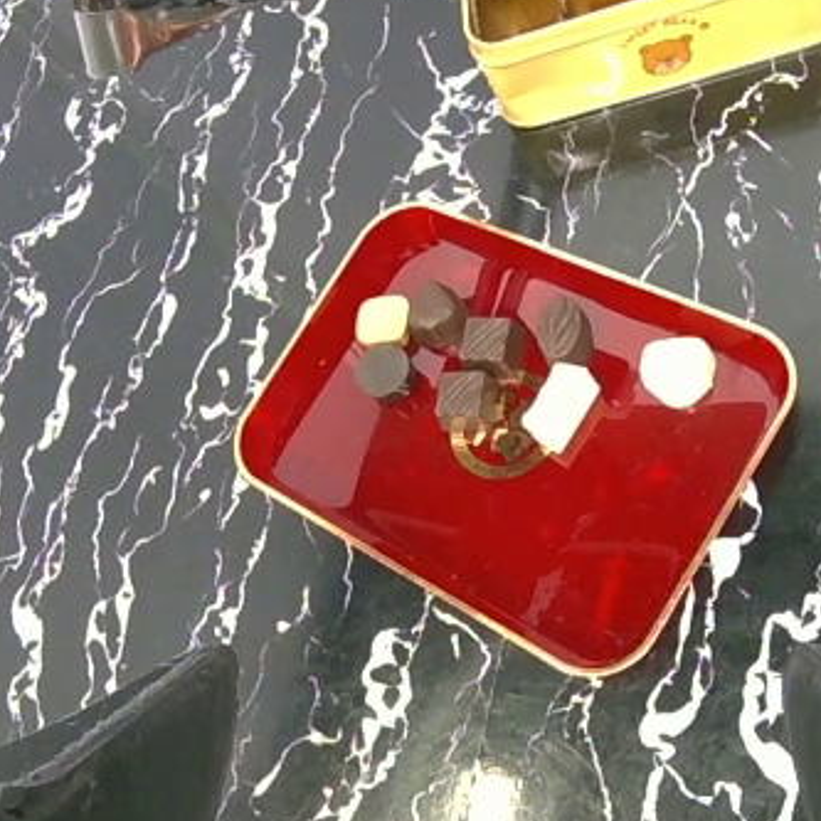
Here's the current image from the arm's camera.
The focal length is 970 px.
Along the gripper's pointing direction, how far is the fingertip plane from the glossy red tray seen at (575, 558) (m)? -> The glossy red tray is 0.189 metres ahead.
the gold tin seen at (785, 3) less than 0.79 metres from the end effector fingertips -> yes
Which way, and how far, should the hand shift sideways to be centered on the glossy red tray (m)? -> Close to 0.028 metres to the right.
